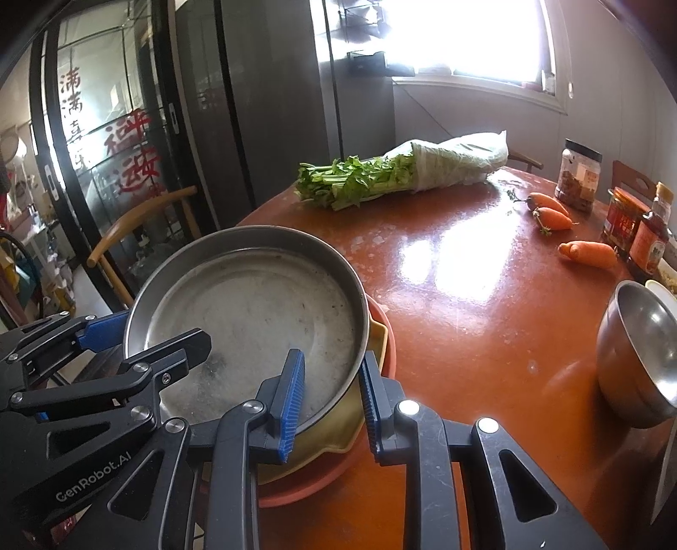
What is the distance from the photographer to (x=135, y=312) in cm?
12.2

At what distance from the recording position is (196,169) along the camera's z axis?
50.66 inches

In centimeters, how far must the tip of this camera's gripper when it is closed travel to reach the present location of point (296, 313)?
4.0

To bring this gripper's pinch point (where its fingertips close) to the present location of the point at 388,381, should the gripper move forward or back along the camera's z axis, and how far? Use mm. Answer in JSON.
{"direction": "back", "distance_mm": 30}

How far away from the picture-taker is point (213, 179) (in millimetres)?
1286

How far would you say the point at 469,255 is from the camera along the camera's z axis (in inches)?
9.70

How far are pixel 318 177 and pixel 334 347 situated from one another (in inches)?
10.78

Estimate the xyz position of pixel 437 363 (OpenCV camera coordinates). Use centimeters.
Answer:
(6.9, 4.9, 16.0)

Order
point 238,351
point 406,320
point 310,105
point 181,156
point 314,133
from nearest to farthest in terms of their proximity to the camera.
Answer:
point 238,351, point 406,320, point 310,105, point 314,133, point 181,156

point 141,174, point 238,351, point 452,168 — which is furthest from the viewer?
point 141,174

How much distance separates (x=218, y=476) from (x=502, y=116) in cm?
147.4

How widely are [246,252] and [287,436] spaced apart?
0.434ft

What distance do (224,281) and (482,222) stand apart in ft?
1.02

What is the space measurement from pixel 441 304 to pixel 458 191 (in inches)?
11.21

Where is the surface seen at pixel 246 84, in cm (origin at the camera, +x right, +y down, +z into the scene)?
(-35.3, -82.7, 76.8)

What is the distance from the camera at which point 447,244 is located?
0.26m

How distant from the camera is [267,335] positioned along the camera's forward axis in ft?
0.47

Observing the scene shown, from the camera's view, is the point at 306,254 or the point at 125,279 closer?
the point at 306,254

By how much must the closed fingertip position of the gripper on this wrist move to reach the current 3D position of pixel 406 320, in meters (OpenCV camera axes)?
(0.054, -0.013, 0.062)

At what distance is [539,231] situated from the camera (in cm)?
27.8

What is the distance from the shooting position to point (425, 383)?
0.15 meters

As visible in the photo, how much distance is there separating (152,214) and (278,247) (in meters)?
0.85

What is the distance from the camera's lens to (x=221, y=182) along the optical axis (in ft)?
4.14

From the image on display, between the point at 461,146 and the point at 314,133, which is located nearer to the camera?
the point at 461,146

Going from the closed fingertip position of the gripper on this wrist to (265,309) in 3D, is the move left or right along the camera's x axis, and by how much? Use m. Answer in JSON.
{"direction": "left", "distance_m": 0.043}

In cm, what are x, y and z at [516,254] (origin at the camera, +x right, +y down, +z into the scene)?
(20.6, -3.9, 24.1)

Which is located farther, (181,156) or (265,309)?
(181,156)
